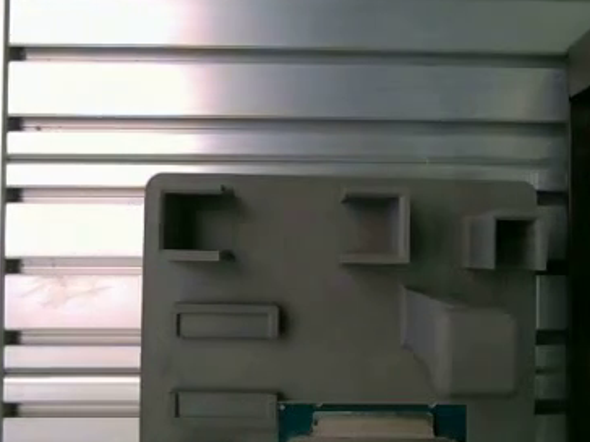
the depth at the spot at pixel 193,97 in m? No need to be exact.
Its depth is about 0.37m.

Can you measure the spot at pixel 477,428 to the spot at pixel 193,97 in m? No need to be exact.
Around 0.24m, point to point.

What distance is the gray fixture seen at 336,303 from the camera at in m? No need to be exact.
Depth: 0.35m.

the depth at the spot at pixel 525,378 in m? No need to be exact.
It's roughly 0.35m from the lens.

